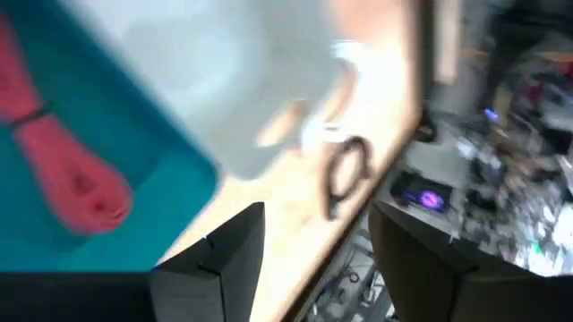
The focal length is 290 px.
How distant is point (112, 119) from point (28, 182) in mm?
62

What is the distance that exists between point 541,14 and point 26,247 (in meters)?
0.472

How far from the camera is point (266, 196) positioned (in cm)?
35.4

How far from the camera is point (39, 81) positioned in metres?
0.170

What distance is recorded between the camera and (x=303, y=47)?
0.274 metres

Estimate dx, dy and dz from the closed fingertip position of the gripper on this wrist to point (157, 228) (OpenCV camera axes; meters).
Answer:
(-0.106, 0.030, 0.103)

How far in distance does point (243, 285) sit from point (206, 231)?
0.240m

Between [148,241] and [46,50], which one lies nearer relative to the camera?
[46,50]

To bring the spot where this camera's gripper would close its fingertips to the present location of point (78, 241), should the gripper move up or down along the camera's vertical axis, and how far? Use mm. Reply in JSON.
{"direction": "down", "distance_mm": 39}

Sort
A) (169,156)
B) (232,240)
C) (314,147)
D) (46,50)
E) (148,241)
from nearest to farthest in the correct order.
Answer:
1. (232,240)
2. (46,50)
3. (148,241)
4. (169,156)
5. (314,147)

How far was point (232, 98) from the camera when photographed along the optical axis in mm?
273

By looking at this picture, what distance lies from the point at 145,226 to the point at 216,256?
0.590 ft

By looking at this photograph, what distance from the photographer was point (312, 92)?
284mm

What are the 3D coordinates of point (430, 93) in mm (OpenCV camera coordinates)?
(314, -153, 634)

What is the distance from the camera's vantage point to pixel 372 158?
0.547 m

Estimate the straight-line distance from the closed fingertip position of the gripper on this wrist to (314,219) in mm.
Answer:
354

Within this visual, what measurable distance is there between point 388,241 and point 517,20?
1.120ft

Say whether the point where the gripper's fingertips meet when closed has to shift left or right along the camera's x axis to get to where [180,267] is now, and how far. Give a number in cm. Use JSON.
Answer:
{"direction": "left", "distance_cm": 3.2}

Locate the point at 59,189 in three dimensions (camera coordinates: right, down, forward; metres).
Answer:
(-0.136, 0.015, 0.171)

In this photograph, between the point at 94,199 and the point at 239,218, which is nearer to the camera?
the point at 239,218

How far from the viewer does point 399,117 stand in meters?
0.587

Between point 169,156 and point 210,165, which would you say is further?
point 169,156

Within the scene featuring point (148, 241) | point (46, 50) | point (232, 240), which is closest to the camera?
point (232, 240)

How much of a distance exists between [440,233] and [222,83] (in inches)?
9.00

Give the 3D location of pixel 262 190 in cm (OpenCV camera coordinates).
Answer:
(-2.9, 3.2, 34.6)

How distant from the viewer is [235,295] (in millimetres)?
67

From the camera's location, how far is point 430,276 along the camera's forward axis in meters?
0.067
